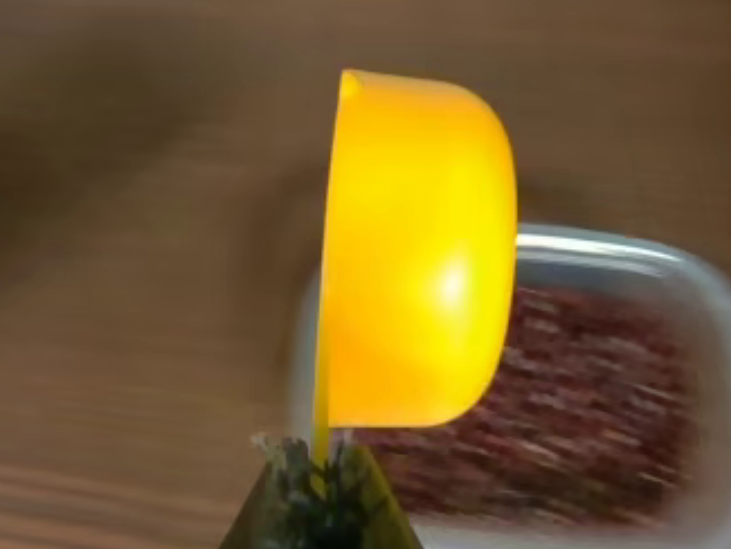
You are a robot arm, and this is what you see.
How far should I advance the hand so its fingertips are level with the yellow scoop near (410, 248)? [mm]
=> About 20 mm.
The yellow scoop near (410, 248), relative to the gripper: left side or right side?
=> Right.
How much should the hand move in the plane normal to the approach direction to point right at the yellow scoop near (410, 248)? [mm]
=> Right by 11 mm and up by 23 mm.
